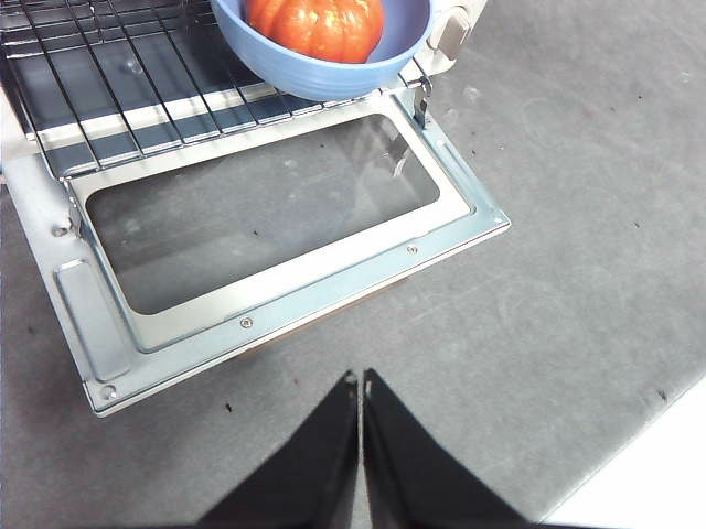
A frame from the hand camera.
**Question:** Could you estimate how far the lowered door at (277,233) is from the camera in centimetres?
**Answer:** 36.2 cm.

**Question:** Could you estimate how far the pumpkin at (316,23) is from the camera in centimetres?
**Answer:** 29.1 cm.

**Question:** Could you estimate how far the bowl at (331,71) is from the camera in centimetres?
**Answer:** 27.5 cm.

**Question:** Could you estimate how far the spot at pixel (275,58) is from the camera in centimetres?
**Answer:** 27.2 cm.

**Question:** Could you estimate how far the spot at pixel (460,304) is from the camera in centimetres?
**Answer:** 37.8 cm.

